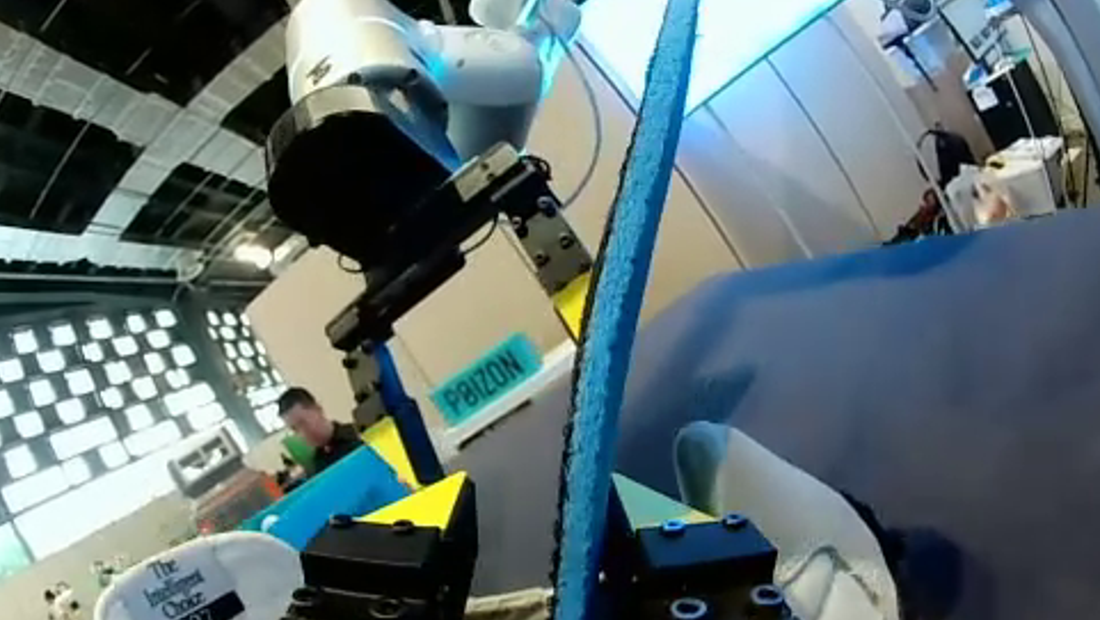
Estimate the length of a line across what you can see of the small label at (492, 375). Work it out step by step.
Physical size ~ 43.1 cm
Edge pixels: (440, 409), (537, 347)
Apparent size = sqrt((537 - 440)**2 + (409 - 347)**2) = 115 px
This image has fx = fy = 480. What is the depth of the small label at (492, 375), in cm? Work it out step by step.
Depth = focal length * physical size / apparent size = 480 * 43.1 / 115 = 179.9 cm
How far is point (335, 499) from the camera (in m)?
0.46
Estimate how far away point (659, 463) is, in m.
0.38
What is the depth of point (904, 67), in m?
1.99
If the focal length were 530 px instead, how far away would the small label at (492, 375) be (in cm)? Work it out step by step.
Depth = focal length * physical size / apparent size = 530 * 43.1 / 115 = 198.6 cm
